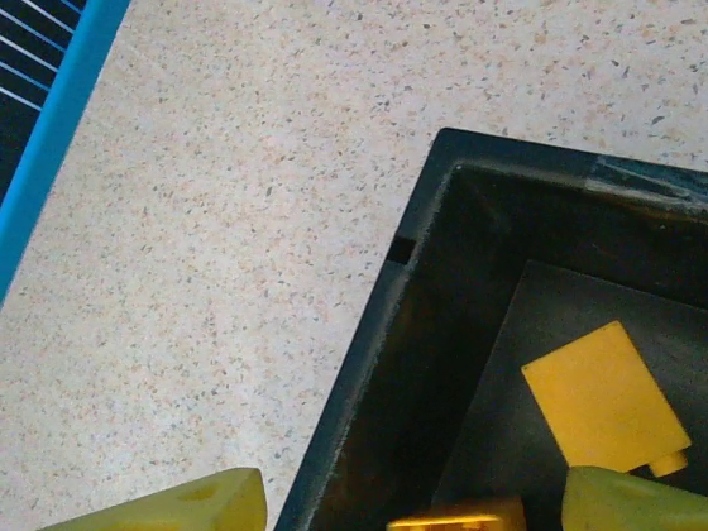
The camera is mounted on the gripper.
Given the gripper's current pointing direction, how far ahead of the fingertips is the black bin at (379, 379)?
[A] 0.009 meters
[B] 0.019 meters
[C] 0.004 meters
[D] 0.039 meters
[D]
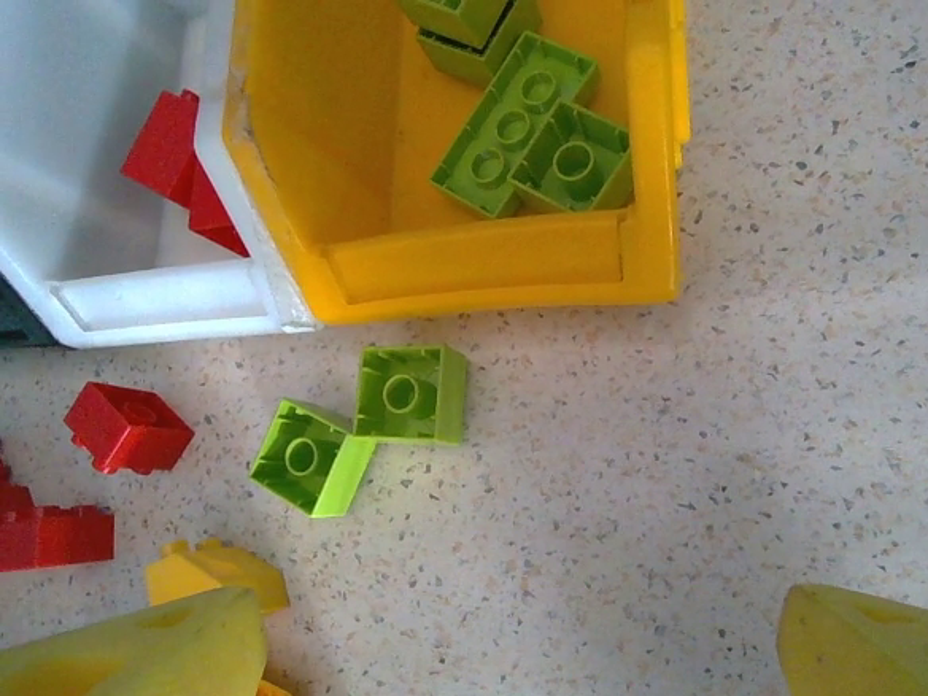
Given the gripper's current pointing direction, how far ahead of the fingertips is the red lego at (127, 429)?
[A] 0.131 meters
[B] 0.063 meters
[A]
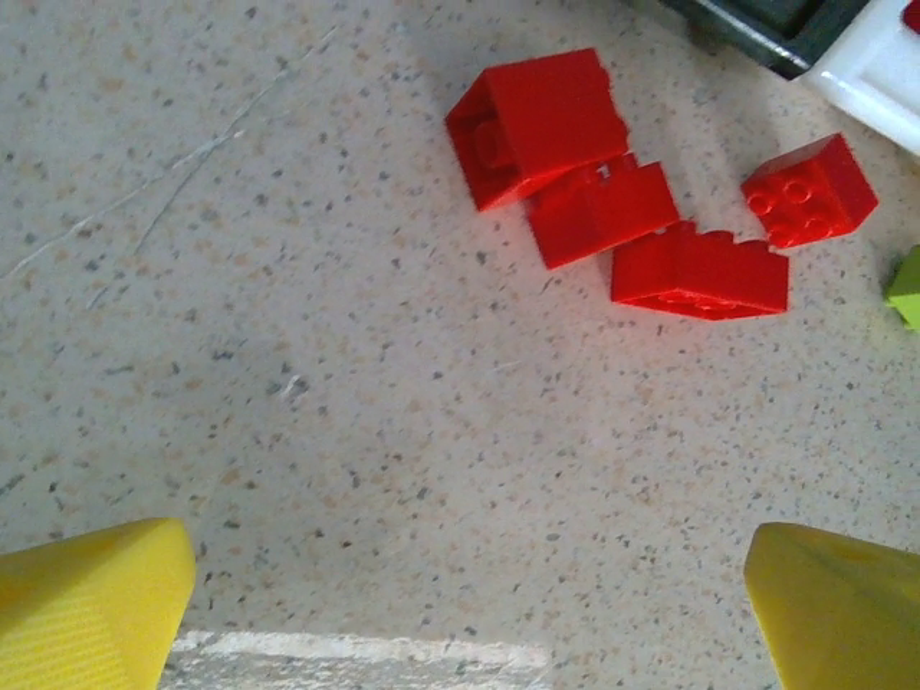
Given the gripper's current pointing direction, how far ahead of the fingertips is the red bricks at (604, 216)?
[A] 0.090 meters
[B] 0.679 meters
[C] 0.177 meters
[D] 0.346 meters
[A]
